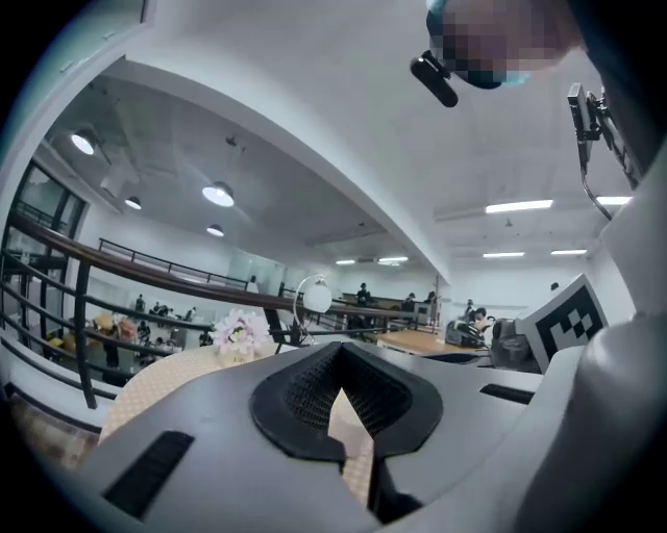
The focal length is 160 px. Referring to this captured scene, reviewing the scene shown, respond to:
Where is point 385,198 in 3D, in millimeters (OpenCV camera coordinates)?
(609, -853, 1872)

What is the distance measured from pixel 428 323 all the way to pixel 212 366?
3480 millimetres

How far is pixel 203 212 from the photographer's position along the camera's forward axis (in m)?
3.60

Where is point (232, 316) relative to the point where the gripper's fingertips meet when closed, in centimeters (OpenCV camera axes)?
(-35.1, 11.8, 34.3)

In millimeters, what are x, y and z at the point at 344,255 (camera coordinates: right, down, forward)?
(270, -358, 5751)

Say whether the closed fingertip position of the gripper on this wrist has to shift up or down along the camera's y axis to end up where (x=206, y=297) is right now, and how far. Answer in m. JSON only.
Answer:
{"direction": "down", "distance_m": 0.113}

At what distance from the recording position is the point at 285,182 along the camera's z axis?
285.0 centimetres

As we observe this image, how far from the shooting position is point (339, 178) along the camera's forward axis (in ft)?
4.60

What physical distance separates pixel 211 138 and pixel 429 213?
4.67 m

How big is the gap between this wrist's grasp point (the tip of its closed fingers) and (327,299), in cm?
60.1

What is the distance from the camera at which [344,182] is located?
1.44 m

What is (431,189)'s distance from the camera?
2.96 meters

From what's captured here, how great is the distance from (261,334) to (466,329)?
5.784ft

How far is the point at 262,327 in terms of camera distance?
0.49 meters

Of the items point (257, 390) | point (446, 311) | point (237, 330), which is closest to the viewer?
point (257, 390)

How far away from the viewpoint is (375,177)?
5.742ft

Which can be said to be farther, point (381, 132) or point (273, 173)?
point (273, 173)

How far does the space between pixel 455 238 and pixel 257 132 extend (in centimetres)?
537.6

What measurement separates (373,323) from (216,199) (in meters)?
3.99

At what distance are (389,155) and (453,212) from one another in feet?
8.12

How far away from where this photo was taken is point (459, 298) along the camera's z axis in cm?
461.8

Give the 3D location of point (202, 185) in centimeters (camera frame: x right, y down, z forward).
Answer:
(-312.2, -185.4, 278.4)

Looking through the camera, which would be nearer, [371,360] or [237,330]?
[371,360]

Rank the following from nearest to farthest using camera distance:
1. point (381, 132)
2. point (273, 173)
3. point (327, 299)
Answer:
point (327, 299) < point (381, 132) < point (273, 173)

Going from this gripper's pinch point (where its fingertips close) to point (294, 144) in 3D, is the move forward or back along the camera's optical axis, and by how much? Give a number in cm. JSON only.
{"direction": "forward", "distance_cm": 94.4}

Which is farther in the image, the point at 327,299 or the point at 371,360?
the point at 327,299

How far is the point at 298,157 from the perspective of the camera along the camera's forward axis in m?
1.19
